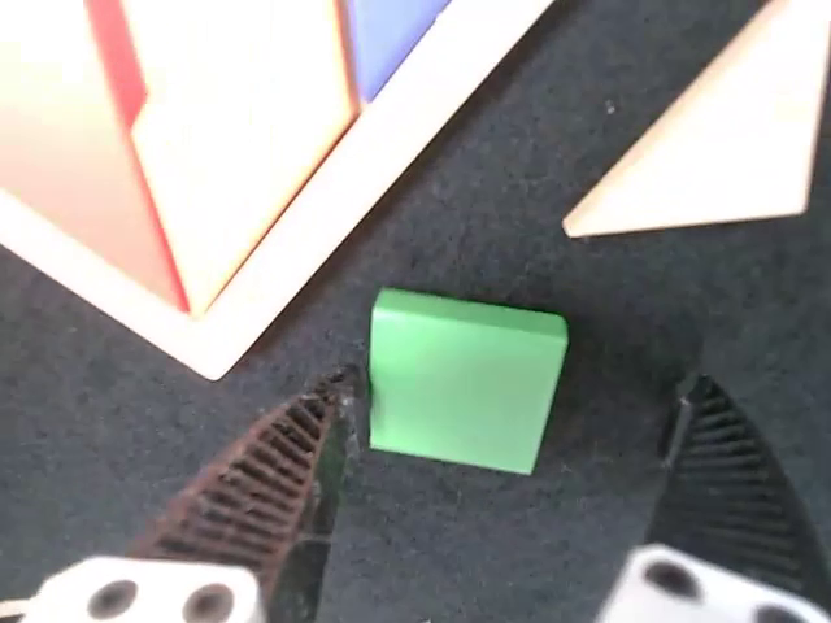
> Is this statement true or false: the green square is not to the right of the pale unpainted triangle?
true
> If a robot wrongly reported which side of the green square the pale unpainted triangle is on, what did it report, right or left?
left
